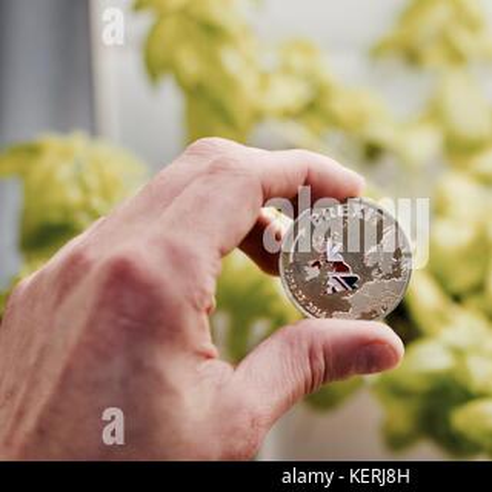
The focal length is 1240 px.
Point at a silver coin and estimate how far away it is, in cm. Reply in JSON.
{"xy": [346, 262], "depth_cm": 37.8}
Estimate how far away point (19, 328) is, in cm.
37.1
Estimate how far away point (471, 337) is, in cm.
49.5
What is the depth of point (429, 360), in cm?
47.8
